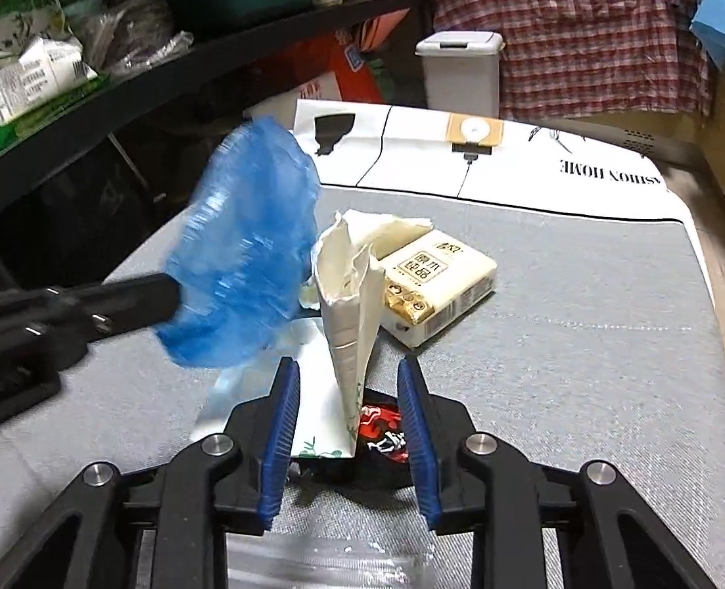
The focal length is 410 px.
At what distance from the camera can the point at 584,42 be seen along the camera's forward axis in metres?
0.78

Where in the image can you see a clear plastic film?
(327,584)

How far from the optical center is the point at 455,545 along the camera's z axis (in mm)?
144

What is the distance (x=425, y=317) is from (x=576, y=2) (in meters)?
1.04

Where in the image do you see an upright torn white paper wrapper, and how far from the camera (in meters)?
(347, 288), 0.139 meters

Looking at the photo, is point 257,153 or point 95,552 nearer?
point 95,552

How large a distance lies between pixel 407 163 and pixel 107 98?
0.30 meters

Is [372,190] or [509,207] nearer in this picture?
[509,207]

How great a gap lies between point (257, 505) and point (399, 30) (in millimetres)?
1153

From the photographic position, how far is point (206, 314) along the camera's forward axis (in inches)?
5.87

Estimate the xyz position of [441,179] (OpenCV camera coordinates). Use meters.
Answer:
(0.074, -0.105, 0.359)

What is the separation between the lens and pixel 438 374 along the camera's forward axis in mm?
211

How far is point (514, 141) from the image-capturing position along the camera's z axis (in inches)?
14.39

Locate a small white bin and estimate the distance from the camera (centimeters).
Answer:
(462, 68), 80.7 centimeters

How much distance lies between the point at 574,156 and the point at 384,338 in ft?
0.90

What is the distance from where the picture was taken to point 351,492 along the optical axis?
0.17 m

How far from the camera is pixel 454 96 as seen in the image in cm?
87.1

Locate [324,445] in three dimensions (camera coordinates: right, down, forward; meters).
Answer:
(-0.015, 0.062, 0.157)

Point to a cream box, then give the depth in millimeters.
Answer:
(439, 281), 225 millimeters

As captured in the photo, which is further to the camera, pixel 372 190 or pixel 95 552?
pixel 372 190

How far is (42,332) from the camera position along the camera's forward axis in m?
0.07
